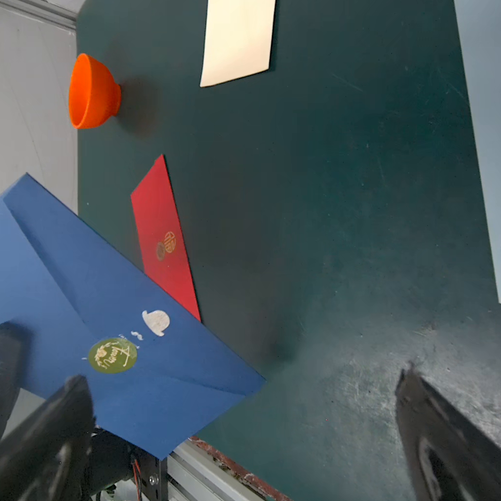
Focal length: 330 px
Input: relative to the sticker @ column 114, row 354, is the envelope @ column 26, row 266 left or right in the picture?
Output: Left.
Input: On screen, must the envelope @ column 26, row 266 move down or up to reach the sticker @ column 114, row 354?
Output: Down.
